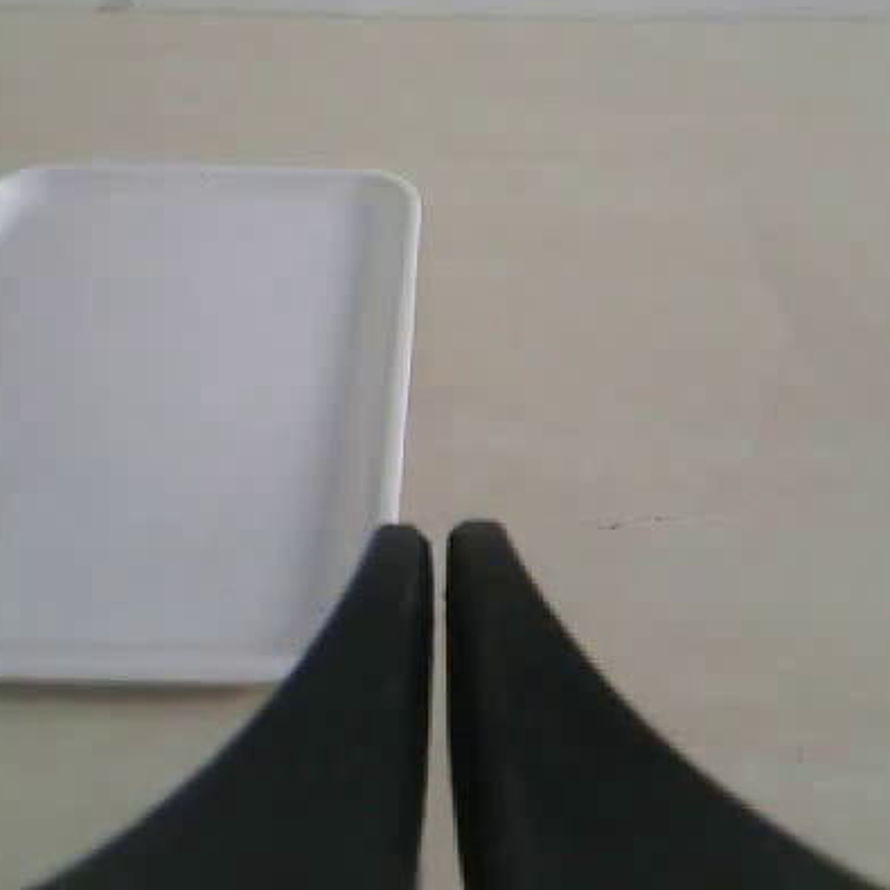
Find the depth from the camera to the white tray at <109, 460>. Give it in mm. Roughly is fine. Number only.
361

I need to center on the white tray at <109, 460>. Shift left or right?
left

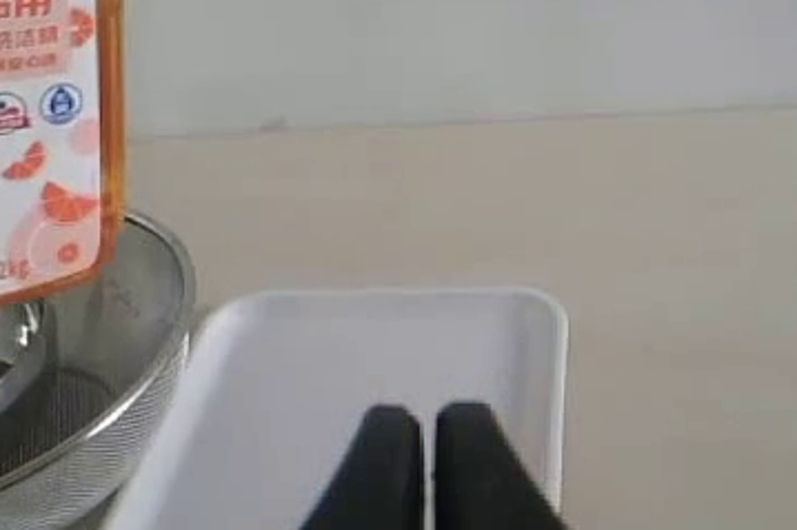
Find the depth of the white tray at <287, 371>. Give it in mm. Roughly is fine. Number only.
557

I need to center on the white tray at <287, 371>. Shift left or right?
left

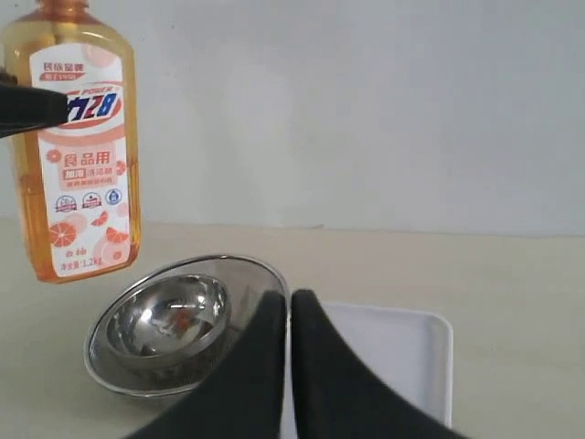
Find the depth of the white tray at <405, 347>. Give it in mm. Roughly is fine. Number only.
502

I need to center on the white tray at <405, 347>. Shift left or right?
right

